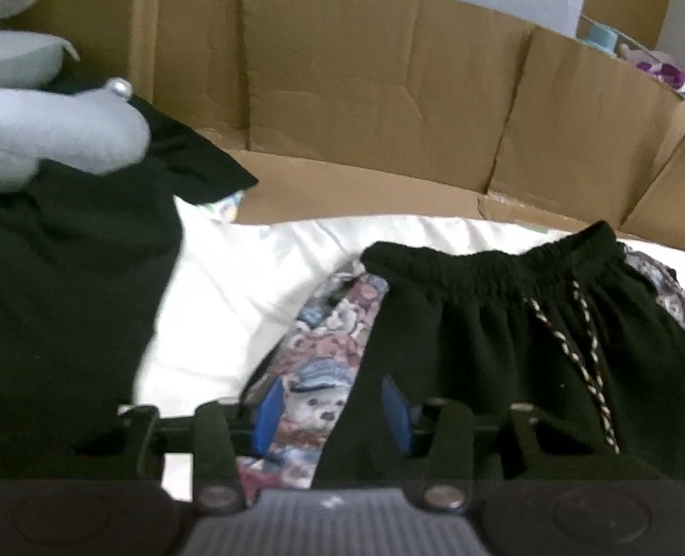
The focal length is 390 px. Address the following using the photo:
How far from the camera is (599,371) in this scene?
23.1 cm

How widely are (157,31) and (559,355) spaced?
47.0 cm

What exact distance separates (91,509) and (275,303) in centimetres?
22.2

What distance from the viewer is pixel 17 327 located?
6.77 inches

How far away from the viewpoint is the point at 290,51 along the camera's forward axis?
331mm

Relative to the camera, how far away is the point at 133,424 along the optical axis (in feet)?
0.270

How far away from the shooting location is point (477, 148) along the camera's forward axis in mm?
370

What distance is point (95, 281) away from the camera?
7.92 inches

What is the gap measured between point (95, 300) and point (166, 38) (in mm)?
291

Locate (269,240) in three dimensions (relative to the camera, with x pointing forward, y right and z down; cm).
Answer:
(31.2, -6.0, -3.1)

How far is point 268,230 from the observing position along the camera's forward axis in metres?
0.319

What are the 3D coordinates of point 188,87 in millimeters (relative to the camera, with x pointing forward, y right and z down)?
(372, -172, -215)

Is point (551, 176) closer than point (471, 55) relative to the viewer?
No

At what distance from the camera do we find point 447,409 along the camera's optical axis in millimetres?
95

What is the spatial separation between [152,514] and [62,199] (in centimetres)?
22.1

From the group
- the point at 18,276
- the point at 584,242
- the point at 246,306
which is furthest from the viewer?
the point at 584,242

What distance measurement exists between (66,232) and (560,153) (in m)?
0.433

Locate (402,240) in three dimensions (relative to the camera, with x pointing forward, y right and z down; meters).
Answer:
(0.330, 0.051, -0.033)

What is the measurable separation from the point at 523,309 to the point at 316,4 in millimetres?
317

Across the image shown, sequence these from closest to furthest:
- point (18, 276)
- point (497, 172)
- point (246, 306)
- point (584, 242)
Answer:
point (18, 276)
point (246, 306)
point (584, 242)
point (497, 172)

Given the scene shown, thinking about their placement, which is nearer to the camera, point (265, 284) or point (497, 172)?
point (265, 284)

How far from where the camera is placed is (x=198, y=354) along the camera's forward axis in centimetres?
23.1

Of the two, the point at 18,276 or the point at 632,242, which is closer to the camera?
the point at 18,276
